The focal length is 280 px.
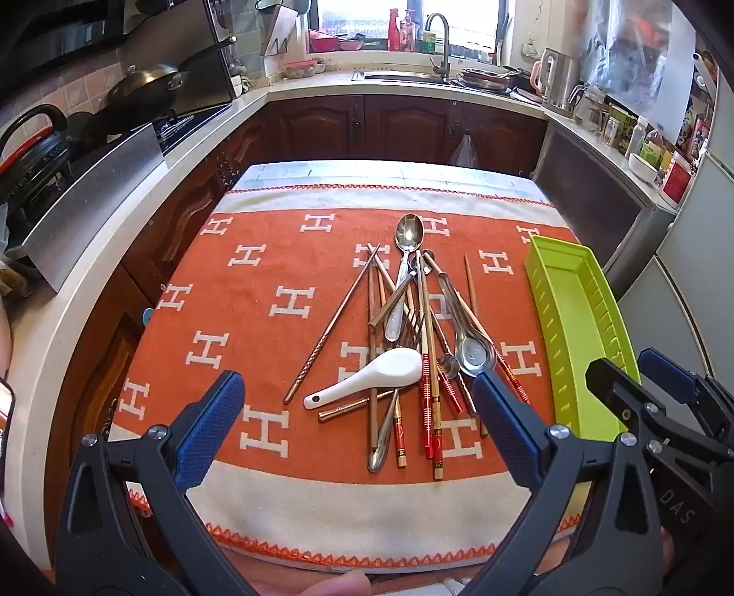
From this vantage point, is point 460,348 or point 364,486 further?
point 460,348

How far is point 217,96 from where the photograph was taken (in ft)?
2.34

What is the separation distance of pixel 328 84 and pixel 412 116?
0.33 metres

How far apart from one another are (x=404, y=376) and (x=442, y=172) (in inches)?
18.08

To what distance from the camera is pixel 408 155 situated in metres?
1.02

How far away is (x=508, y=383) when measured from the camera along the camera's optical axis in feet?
0.82

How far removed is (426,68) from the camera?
1111 mm

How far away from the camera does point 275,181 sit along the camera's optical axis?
0.52 meters

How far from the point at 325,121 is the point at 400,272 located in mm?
839

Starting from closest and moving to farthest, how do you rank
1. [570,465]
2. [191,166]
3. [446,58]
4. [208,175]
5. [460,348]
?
1. [570,465]
2. [460,348]
3. [191,166]
4. [208,175]
5. [446,58]

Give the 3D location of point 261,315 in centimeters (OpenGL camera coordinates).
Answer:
(-11.2, -3.0, -30.9)

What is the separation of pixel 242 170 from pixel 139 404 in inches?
27.73

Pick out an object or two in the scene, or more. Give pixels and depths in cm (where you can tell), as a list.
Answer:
- tap (446, 53): 99.5 cm
- tray (578, 330): 28.4 cm
- white ceramic spoon (376, 374): 24.2 cm
- kettle (557, 77)
- small table (367, 172): 52.9 cm

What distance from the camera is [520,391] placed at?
234 millimetres

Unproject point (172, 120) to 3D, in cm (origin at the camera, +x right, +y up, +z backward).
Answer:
(-53.0, 48.0, -56.2)

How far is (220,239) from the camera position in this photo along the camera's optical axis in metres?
0.40

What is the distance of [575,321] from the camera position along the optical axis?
294mm

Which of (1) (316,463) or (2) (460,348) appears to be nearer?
(1) (316,463)
